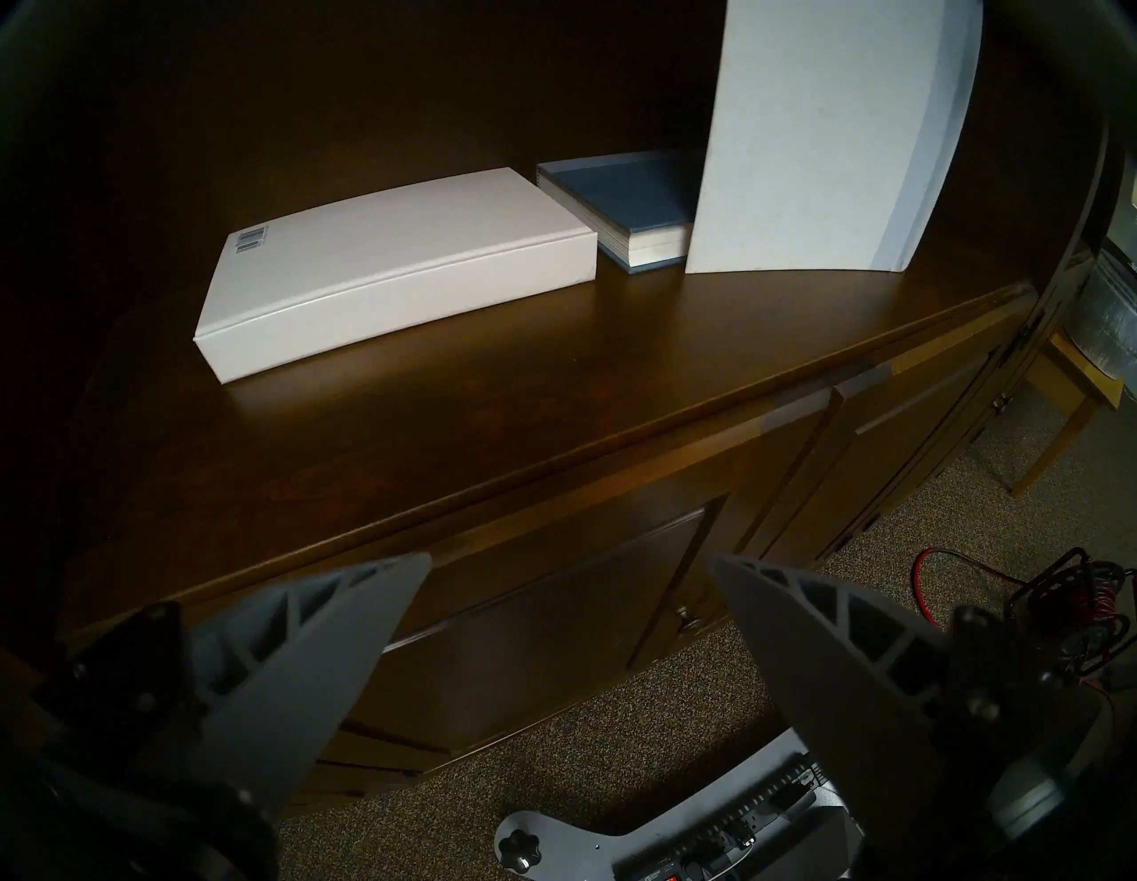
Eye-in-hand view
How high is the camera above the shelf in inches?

6.0 inches

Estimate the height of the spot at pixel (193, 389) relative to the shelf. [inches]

0.0 inches

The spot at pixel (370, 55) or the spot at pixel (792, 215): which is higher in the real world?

The spot at pixel (370, 55)

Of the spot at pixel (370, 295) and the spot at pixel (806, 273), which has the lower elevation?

The spot at pixel (806, 273)

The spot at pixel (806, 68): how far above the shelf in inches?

5.3 inches

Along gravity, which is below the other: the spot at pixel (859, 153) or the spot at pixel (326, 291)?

The spot at pixel (326, 291)

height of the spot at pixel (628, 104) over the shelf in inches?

2.9 inches

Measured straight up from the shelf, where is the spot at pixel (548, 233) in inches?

1.3 inches

